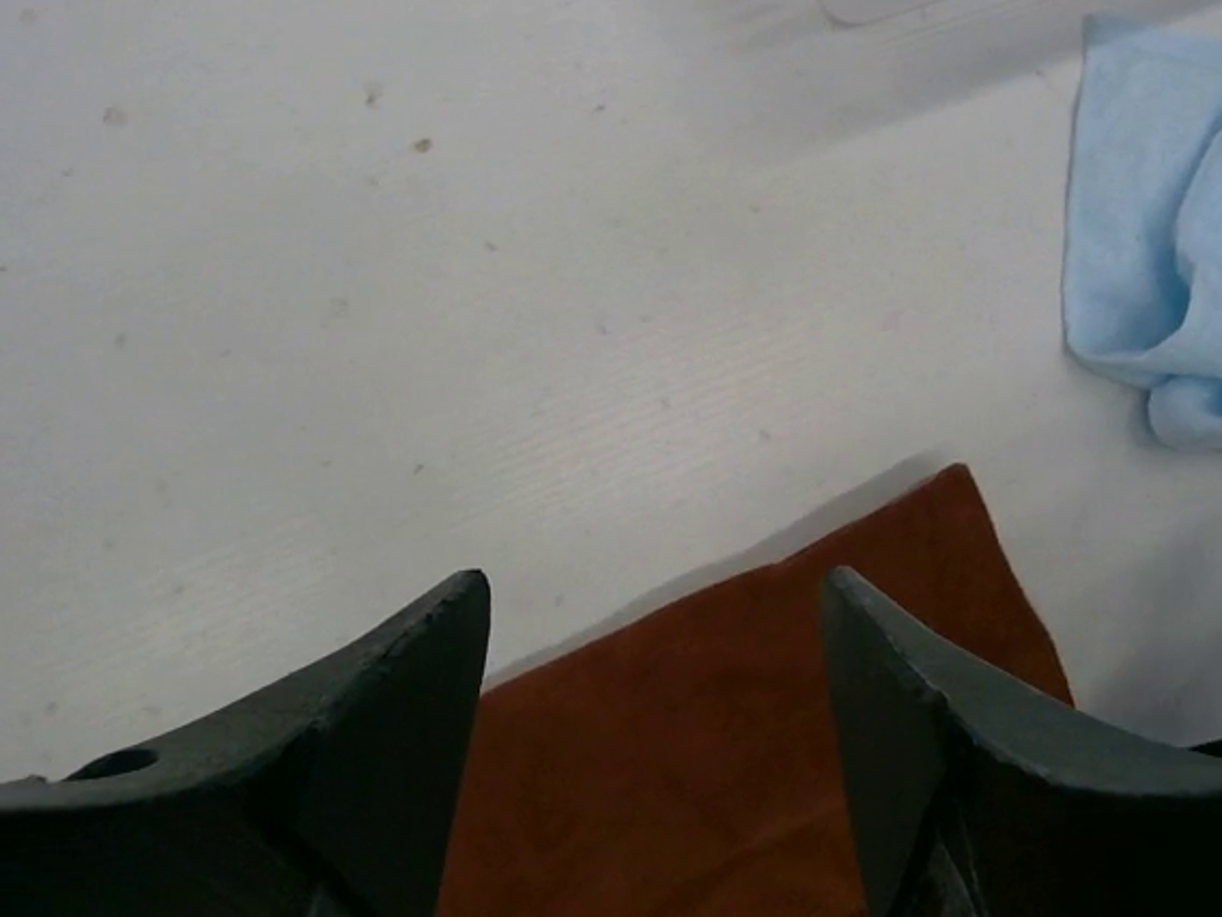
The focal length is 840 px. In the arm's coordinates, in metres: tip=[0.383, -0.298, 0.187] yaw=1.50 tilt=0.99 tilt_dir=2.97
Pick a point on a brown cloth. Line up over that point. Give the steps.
Brown cloth: at (652, 806)
Where the gripper would land: (600, 570)
Gap right in the image ≈ 0.019 m
Gap up in the image ≈ -0.081 m
Image right, in the arm's axes = (cos(yaw), sin(yaw)) = (cos(1.50), sin(1.50)) = (0.071, 0.997)
Image up, in the arm's axes = (-sin(yaw), cos(yaw)) = (-0.997, 0.071)
Move = gap right × image right + gap up × image up = 0.019 × (0.071, 0.997) + (-0.081) × (-0.997, 0.071) = (0.082, 0.013) m
New position = tip + move = (0.383, -0.298) + (0.082, 0.013) = (0.465, -0.285) m
Distance to move = √(0.082² + 0.013²) = 0.083 m
Lined up before moving (within 0.02 m)? 0.083 ≥ 0.02, so no
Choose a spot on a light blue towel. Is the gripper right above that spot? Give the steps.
Light blue towel: at (1220, 214)
Where the gripper would land: (600, 570)
Gap right in the image ≈ 0.274 m
Gap up in the image ≈ 0.161 m
Image right, in the arm's axes = (cos(yaw), sin(yaw)) = (cos(1.50), sin(1.50)) = (0.071, 0.997)
Image up, in the arm's axes = (-sin(yaw), cos(yaw)) = (-0.997, 0.071)
Move = gap right × image right + gap up × image up = 0.274 × (0.071, 0.997) + 0.161 × (-0.997, 0.071) = (-0.141, 0.285) m
New position = tip + move = (0.383, -0.298) + (-0.141, 0.285) = (0.242, -0.013) m
Distance to move = √((-0.141)² + 0.285²) = 0.318 m
Lined up (within 0.02 m)? 0.318 ≥ 0.02, so no
